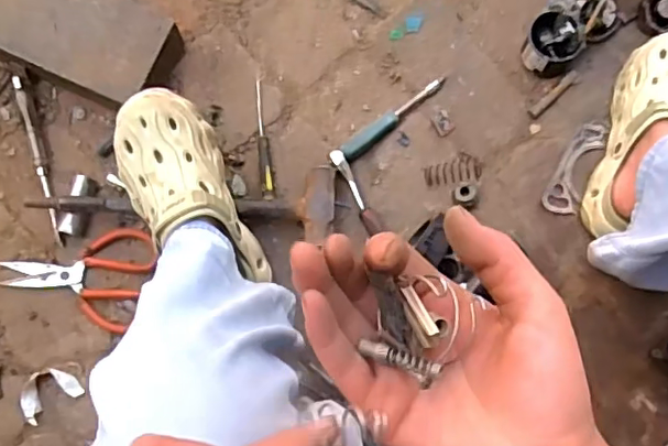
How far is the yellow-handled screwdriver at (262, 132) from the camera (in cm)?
77.7
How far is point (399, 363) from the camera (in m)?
0.254
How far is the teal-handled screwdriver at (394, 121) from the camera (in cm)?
78.1
